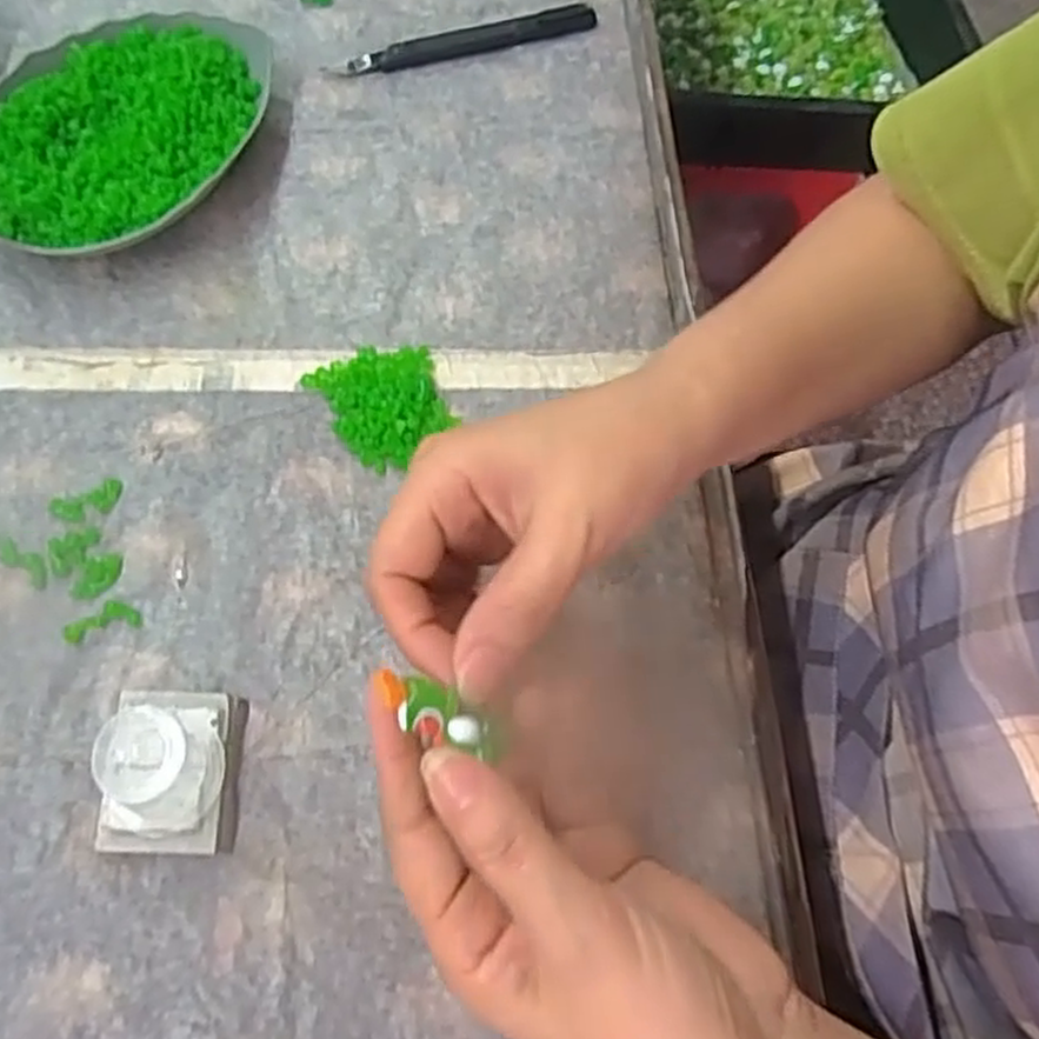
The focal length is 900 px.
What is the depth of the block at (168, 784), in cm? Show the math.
Endpoints: (168, 691), (168, 856)
Physical size ≈ 5.3 cm
Size in the image = 856 − 691 = 165 px
Depth = focal length × physical size ÷ size in the image = 900 × 5.3 ÷ 165 = 28.9 cm
